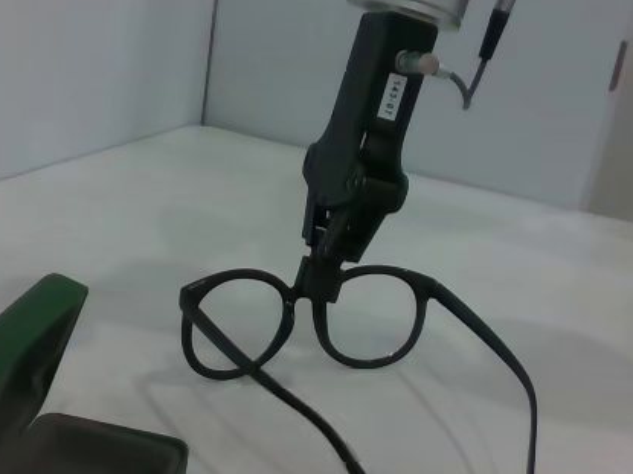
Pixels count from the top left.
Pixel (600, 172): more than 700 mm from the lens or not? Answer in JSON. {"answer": true}
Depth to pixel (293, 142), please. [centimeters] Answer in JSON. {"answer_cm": 96.0}
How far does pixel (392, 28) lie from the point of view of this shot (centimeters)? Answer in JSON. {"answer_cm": 40.5}
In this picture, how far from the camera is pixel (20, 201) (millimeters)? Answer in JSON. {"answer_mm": 657}
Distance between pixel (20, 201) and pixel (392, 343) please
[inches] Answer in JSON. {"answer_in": 11.7}
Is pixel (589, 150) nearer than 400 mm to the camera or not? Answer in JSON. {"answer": false}
